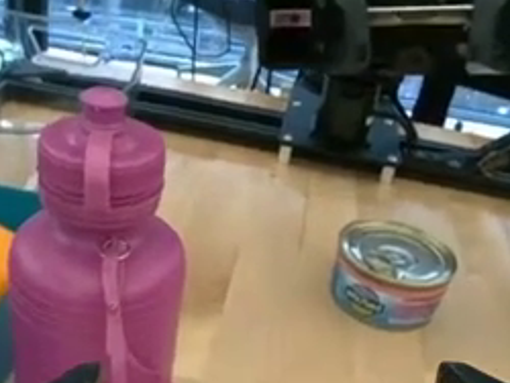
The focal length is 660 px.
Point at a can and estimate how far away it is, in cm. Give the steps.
Position in the image: (392, 271)
Edges: (338, 258), (442, 293)
Span in pixels = sqrt((442 - 338)^2 + (293 - 258)^2) = 110 px
Physical span: about 7.5 cm
Distance from the camera = focal length * physical span / span in pixels = 660 * 7.5 / 110 = 45.0 cm
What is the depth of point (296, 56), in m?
0.411
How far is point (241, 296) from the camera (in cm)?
48.1
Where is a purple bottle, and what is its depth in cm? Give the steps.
Position in the image: (98, 259)
Edges: (10, 288), (180, 304)
Span in pixels = sqrt((180 - 10)^2 + (304 - 288)^2) = 171 px
Physical span: about 6.9 cm
Distance from the camera = focal length * physical span / span in pixels = 660 * 6.9 / 171 = 26.6 cm
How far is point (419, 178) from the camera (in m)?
0.688
